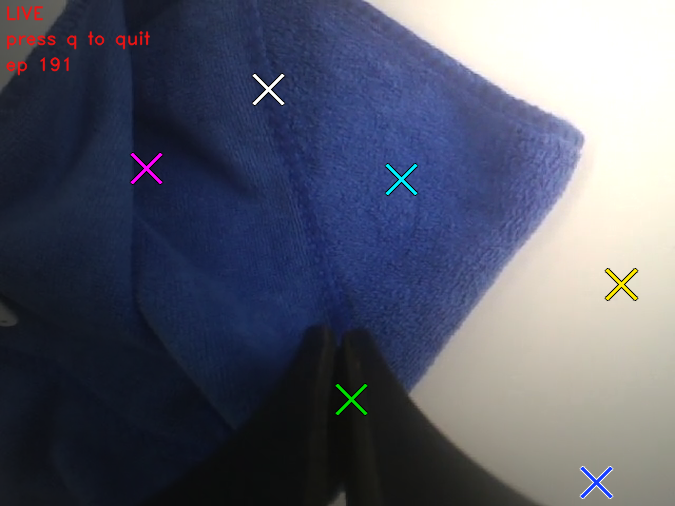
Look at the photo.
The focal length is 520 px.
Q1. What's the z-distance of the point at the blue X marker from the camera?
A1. about 16.2 centimeters

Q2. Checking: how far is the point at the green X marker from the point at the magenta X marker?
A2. about 10.3 centimeters

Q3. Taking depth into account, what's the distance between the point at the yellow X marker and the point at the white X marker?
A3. about 12.1 centimeters

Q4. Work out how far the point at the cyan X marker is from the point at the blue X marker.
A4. about 11.2 centimeters

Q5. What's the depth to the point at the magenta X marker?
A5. about 15.6 centimeters

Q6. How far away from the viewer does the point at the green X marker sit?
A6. about 8.7 centimeters

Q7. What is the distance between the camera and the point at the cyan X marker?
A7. about 14.8 centimeters

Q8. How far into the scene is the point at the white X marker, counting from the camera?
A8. about 14.9 centimeters

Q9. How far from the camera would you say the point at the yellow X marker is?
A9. about 16.0 centimeters

